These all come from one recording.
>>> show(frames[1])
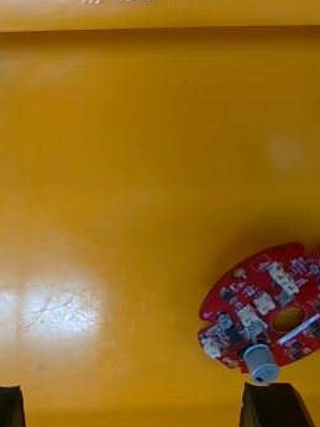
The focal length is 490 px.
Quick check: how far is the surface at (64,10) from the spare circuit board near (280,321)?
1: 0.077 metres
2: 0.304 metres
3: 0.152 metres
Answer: 3
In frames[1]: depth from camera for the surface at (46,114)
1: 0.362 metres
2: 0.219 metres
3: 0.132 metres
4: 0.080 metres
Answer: 2
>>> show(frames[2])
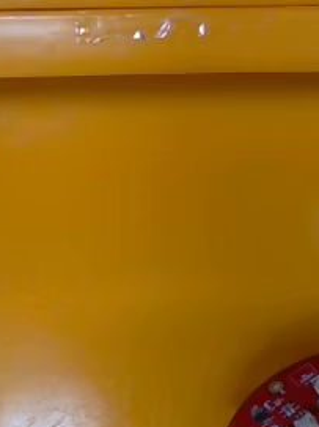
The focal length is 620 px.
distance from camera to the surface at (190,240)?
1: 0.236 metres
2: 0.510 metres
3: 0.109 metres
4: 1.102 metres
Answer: 1
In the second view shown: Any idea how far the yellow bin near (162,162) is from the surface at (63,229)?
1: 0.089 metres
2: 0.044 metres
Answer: 2
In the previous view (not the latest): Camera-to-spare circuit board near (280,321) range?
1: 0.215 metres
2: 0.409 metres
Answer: 1
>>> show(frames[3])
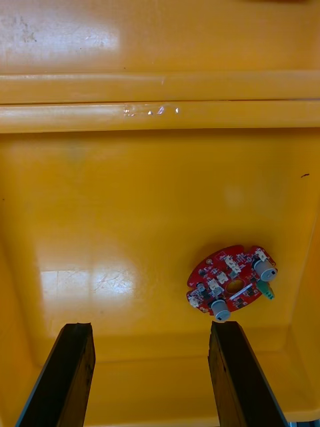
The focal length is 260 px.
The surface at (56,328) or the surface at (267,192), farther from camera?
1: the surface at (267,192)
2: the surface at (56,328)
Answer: 2
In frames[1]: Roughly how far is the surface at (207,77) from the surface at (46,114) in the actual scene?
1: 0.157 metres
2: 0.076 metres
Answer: 2
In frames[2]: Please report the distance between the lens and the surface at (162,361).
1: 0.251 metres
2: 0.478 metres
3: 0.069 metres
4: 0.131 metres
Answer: 1
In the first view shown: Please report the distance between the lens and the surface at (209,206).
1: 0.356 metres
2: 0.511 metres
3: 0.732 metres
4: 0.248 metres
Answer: 4
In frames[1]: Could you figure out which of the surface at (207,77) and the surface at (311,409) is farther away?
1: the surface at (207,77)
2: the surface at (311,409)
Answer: 2
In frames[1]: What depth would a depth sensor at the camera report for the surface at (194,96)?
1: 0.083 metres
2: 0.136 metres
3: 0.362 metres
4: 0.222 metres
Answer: 4
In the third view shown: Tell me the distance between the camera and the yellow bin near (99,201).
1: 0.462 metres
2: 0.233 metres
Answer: 2
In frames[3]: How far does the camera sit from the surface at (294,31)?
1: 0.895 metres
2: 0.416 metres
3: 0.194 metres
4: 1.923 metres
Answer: 3
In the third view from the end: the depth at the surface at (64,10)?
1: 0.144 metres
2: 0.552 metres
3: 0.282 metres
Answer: 1
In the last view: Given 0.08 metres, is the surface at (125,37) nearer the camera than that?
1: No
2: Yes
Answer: 1
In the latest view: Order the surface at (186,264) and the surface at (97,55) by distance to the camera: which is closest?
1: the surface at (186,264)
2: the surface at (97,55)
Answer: 2
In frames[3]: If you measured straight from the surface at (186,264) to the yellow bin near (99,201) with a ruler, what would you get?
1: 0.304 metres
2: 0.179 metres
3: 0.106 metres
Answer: 3
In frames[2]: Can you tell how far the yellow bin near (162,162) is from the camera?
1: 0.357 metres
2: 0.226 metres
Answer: 2
